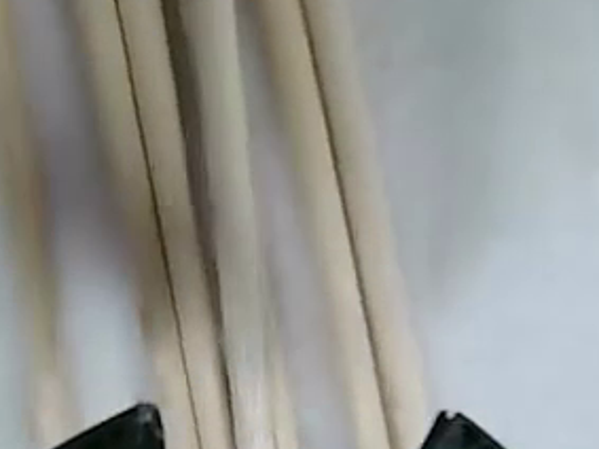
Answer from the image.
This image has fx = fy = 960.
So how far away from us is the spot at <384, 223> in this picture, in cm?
around 17.0 centimeters
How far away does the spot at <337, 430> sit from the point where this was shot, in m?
around 0.180 meters
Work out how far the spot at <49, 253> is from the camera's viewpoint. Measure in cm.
around 15.9 centimeters
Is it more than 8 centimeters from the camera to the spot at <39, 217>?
yes
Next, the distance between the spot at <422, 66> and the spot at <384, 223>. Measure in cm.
around 2.7 centimeters
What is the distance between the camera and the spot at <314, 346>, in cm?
around 17.4 centimeters
